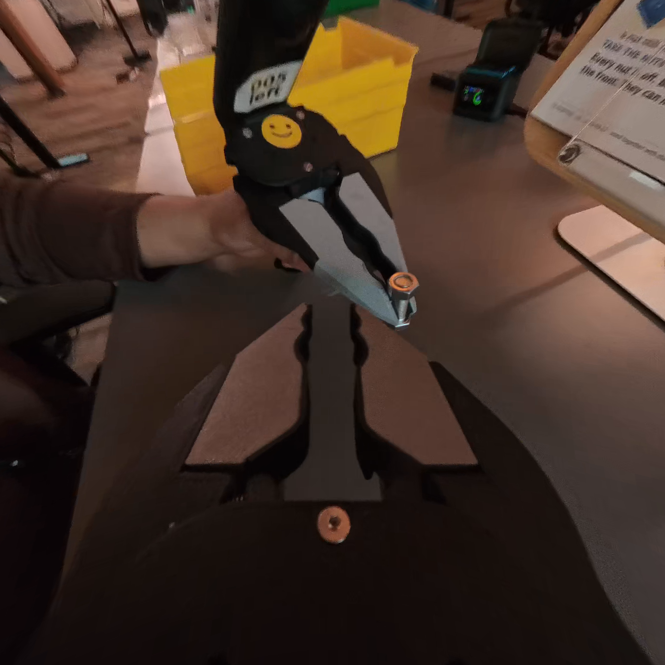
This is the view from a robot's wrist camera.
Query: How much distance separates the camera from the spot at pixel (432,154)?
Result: Depth: 384 millimetres.
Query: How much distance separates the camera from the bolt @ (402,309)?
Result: Depth: 174 millimetres.
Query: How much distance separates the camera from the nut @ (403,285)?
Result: Depth: 162 millimetres.
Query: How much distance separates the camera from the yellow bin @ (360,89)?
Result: Depth: 317 millimetres.
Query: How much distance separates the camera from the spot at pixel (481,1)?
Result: Depth: 3405 millimetres.
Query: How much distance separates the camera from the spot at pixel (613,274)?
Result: Depth: 242 millimetres.
